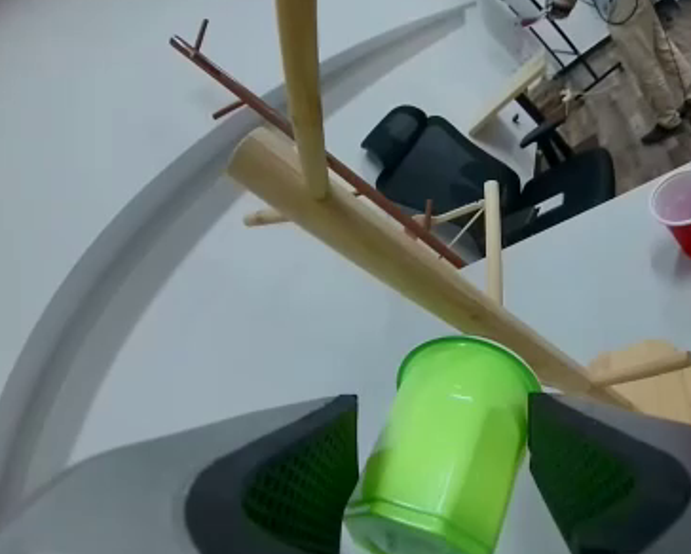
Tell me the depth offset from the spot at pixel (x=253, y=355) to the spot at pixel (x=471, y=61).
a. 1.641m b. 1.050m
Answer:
b.
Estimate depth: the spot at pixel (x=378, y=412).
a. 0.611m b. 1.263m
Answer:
a.
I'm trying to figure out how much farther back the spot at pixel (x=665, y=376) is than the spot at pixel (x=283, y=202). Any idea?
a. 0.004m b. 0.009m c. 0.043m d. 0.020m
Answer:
c.
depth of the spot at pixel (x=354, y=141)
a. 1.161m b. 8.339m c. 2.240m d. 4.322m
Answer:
a.
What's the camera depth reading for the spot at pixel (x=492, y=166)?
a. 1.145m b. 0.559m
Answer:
a.
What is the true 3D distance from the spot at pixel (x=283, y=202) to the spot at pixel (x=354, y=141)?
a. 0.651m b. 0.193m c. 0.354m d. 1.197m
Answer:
d.
